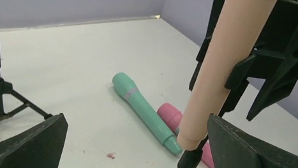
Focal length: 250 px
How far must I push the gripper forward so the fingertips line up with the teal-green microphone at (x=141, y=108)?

about 23.5 cm

